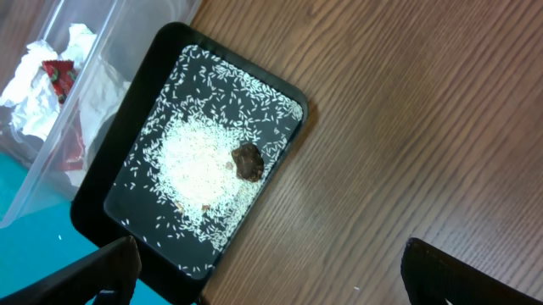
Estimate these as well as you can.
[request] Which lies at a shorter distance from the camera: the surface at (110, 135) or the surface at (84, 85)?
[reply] The surface at (84, 85).
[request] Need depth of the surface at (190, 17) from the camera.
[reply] 32.7 centimeters.
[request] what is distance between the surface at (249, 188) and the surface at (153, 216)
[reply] 13.1 centimeters.
